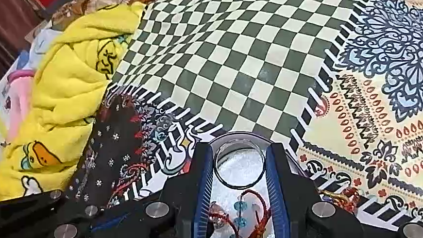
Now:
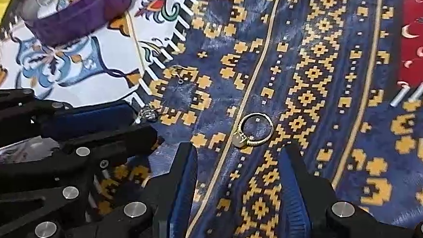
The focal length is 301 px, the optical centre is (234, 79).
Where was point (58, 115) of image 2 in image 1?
moved
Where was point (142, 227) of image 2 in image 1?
on the gripper
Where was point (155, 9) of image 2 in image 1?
out of view
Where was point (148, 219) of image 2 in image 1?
on the gripper
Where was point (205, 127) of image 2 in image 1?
out of view
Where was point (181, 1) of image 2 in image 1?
out of view
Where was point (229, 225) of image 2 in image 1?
out of view
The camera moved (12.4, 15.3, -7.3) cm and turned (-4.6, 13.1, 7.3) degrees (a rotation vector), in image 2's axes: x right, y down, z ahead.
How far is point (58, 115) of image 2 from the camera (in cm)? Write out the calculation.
In image 1: it moved, so can't triangulate
Estimated depth ≈ 14.4 cm
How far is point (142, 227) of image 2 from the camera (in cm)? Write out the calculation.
In image 1: it moves with the camera, so can't triangulate
Estimated depth ≈ 7.1 cm
